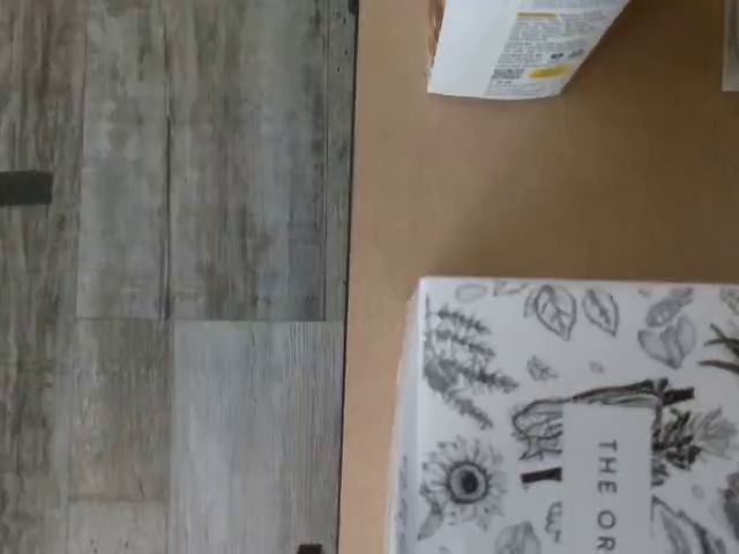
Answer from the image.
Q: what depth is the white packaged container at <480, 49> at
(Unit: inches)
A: 10 in.
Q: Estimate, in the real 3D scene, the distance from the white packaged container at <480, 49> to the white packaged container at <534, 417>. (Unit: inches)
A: 7 in.
